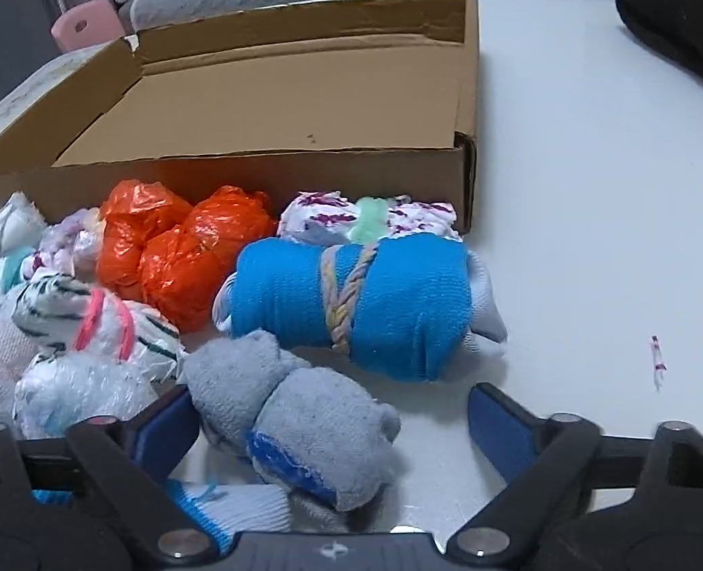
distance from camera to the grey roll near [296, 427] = 11.5 centimeters
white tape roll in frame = no
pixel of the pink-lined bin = not in the image
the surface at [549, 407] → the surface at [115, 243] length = 17.9 centimeters
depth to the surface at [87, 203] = 24.3 centimeters
